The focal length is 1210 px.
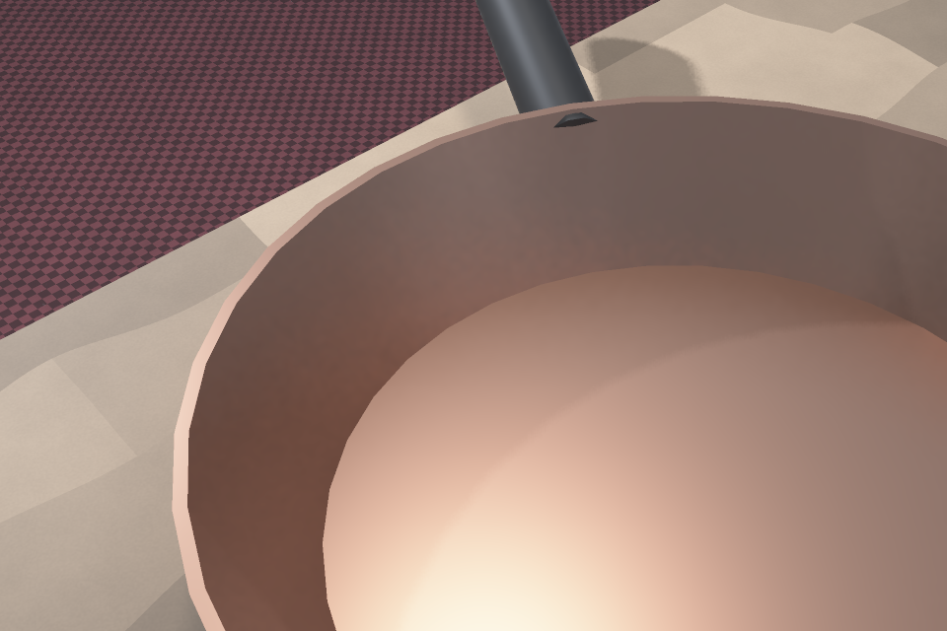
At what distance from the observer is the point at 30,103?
1707mm

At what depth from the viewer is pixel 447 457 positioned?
0.30 metres

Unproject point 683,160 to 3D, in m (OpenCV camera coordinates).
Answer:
(0.060, -0.045, 0.350)

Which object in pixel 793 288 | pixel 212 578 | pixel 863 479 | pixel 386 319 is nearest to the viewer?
pixel 212 578

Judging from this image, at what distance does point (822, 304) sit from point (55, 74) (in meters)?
1.62

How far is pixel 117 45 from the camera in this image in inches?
71.72

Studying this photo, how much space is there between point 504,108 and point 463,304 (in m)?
0.11

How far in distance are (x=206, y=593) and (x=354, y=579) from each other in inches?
2.22

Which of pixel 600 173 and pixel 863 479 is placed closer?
pixel 863 479

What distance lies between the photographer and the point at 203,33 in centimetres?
184.6

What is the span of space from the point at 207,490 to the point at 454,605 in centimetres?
6.2

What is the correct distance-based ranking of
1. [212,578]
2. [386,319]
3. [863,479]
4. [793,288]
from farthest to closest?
[793,288] → [386,319] → [863,479] → [212,578]

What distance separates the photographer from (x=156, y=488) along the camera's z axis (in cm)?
30.2

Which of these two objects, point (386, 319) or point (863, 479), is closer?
point (863, 479)

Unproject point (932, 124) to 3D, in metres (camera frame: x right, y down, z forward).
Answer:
(0.157, -0.065, 0.416)

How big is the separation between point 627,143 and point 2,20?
1769mm

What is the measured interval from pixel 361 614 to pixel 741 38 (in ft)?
0.94

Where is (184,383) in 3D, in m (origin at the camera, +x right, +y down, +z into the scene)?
(-0.078, 0.018, 0.329)

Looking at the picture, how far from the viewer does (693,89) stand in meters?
0.43

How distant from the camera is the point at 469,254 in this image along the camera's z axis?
0.34 meters

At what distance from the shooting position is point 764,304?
0.34 meters

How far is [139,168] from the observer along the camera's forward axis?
1.59 metres
